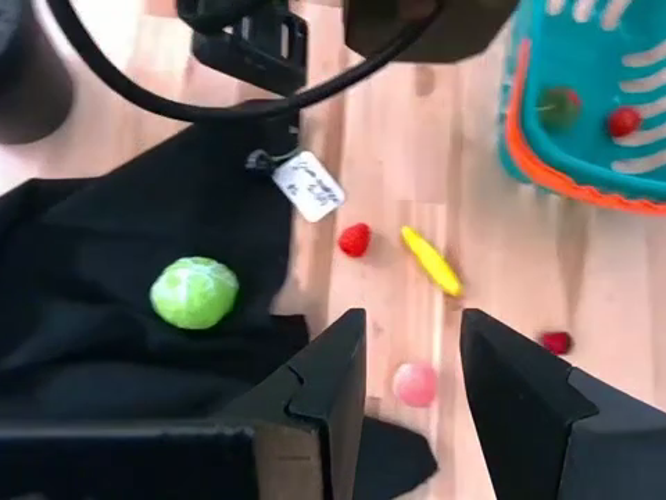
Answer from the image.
If you traced a finger across the picture starting from its right side, would it hit the red strawberry located at column 354, row 240 after the red berry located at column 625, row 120? yes
As the camera sees it, on which side, right or left, is the red berry free to be touched without a sideways swipe also catching the lime-green ball located at column 193, row 290? right
If this image were a map with north pointing up, which of the pink ball located at column 415, row 381 or the lime-green ball located at column 193, row 290 would lie further north? the lime-green ball
Imagine arms parked at each side of the frame. Which arm, left or right, would need to stretch more to reach the lime-green ball located at column 193, row 290? right
